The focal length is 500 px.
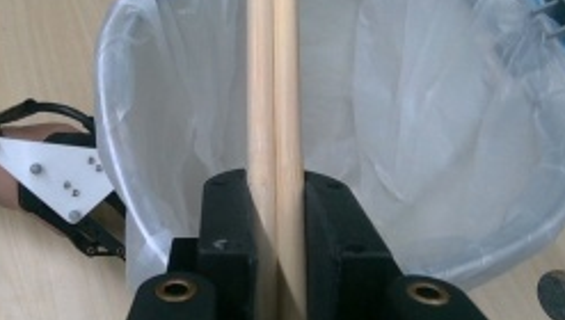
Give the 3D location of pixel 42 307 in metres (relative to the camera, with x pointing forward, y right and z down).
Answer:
(0.383, -0.196, 0.121)

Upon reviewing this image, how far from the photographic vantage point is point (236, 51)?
11.50 inches

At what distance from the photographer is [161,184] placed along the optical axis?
23.2 cm

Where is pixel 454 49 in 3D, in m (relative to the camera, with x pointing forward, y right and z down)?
(0.281, 0.091, -0.059)

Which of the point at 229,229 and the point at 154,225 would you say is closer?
the point at 229,229

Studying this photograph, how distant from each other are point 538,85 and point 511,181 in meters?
0.05

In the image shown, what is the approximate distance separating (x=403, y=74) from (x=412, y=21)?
3.3 cm

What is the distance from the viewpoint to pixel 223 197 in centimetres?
9.5

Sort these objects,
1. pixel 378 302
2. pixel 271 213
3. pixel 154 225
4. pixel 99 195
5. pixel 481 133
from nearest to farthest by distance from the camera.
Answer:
pixel 378 302, pixel 271 213, pixel 154 225, pixel 481 133, pixel 99 195

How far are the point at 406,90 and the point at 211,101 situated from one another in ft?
0.39

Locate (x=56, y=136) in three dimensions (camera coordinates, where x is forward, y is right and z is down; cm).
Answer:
(30.6, -14.6, -1.6)

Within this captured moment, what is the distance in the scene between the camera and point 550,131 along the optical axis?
9.24 inches

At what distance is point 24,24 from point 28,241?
0.793ft

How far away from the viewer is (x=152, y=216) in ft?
0.61

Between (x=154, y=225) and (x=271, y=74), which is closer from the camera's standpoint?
(x=271, y=74)

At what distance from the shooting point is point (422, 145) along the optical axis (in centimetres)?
31.8

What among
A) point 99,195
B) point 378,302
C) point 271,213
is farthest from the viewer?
point 99,195

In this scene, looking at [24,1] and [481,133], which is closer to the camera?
[481,133]

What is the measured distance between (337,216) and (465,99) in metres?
0.21

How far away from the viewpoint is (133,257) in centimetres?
19.5

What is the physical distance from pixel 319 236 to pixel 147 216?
113mm

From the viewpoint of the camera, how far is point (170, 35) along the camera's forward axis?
0.25 m

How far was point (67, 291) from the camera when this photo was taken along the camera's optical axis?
39.2 cm
